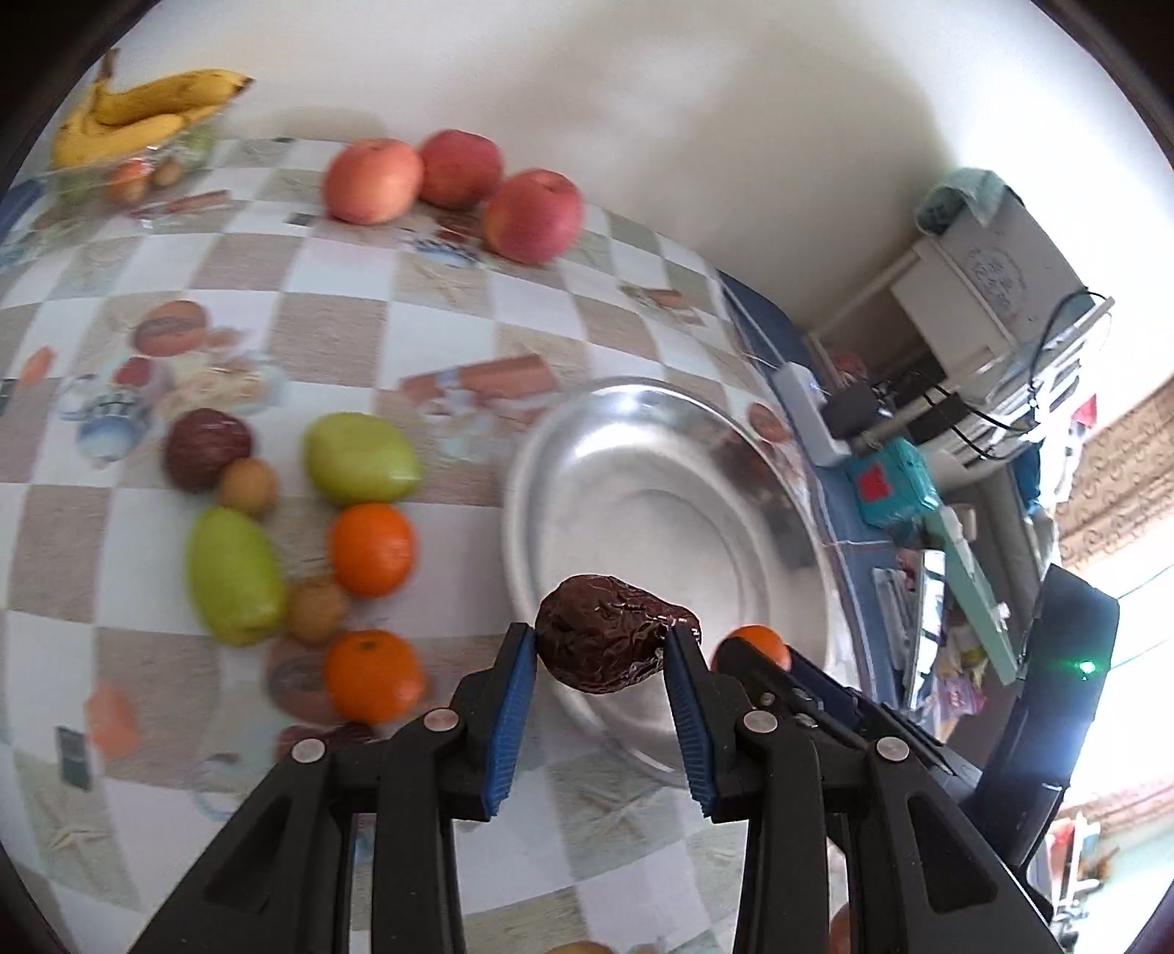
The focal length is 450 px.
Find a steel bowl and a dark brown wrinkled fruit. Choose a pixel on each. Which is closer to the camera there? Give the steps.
Steel bowl: pixel (633, 481), depth ≈ 27.0 cm
Dark brown wrinkled fruit: pixel (601, 630), depth ≈ 11.5 cm
Compare the depths: 11.5 < 27.0
Closer: dark brown wrinkled fruit
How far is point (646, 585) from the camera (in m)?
0.245
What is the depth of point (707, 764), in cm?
7.1
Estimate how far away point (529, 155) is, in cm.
34.6
